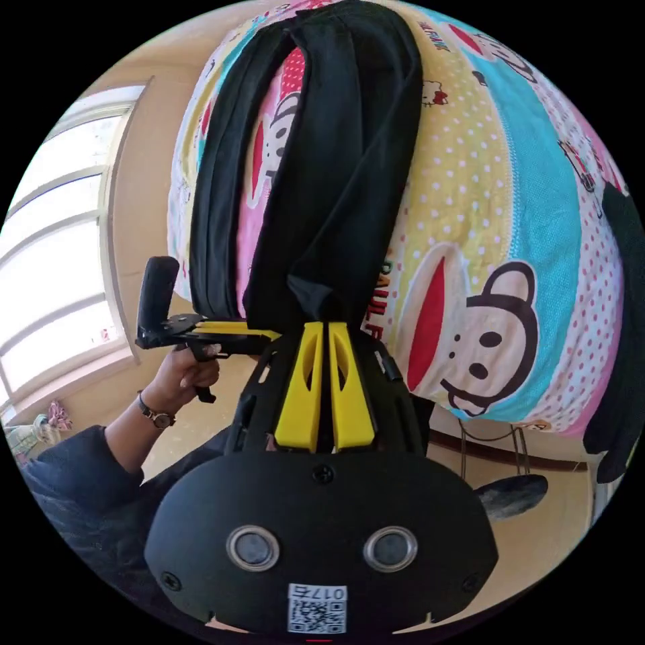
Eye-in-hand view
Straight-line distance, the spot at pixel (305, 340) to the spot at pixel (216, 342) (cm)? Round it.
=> 12
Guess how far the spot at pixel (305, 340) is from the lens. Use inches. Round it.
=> 4
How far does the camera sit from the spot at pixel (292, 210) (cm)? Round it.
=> 15
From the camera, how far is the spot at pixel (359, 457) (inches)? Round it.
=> 2
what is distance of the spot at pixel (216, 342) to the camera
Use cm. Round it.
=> 18
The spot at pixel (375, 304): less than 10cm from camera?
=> no
